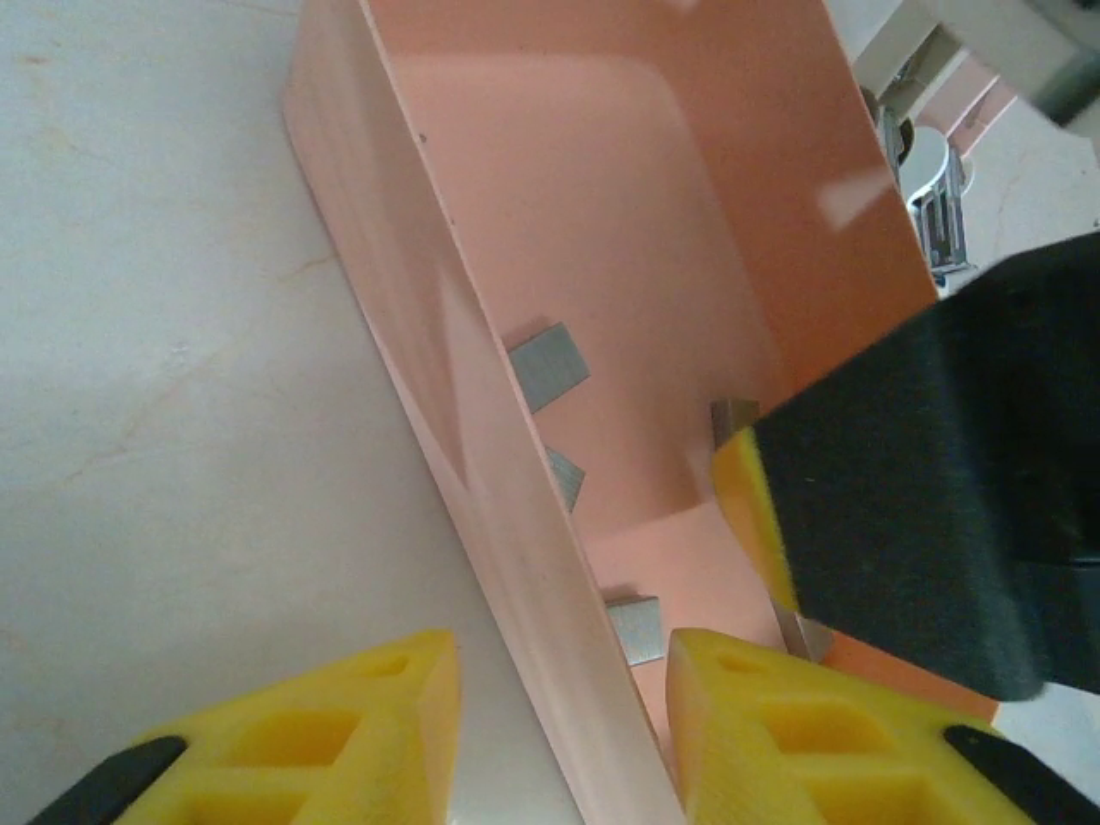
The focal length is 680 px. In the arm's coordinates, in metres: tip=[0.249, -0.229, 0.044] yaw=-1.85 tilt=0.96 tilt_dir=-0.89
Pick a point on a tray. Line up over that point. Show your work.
Tray: pixel (428, 327)
Going straight down, the gripper lands at: (562, 663)
Error right in the picture ≈ -0.021 m
Error up in the picture ≈ 0.046 m
Picture right, in the arm's axes = (cos(yaw), sin(yaw)) = (cos(-1.85), sin(-1.85)) = (-0.276, -0.961)
Picture up, in the arm's axes = (-sin(yaw), cos(yaw)) = (0.961, -0.276)
Move = error right * picture right + error up * picture up = -0.021 * (-0.276, -0.961) + 0.046 * (0.961, -0.276) = (0.050, 0.007) m
Target = tip + move = (0.249, -0.229) + (0.050, 0.007) = (0.299, -0.222) m
Length of the move = sqrt(0.050^2 + 0.007^2) = 0.050 m
Already lined up (within 0.02 m)? 0.050 >= 0.02, so no
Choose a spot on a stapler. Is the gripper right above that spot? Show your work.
Stapler: pixel (928, 181)
Going straight down, the gripper lands at: (562, 663)
Error right in the picture ≈ 0.183 m
Error up in the picture ≈ 0.159 m
Picture right, in the arm's axes = (cos(yaw), sin(yaw)) = (cos(-1.85), sin(-1.85)) = (-0.276, -0.961)
Picture up, in the arm's axes = (-sin(yaw), cos(yaw)) = (0.961, -0.276)
Move = error right * picture right + error up * picture up = 0.183 * (-0.276, -0.961) + 0.159 * (0.961, -0.276) = (0.102, -0.220) m
Target = tip + move = (0.249, -0.229) + (0.102, -0.220) = (0.351, -0.449) m
Length of the move = sqrt(0.102^2 + (-0.220)^2) = 0.242 m
Lined up (within 0.02 m)? 0.242 >= 0.02, so no
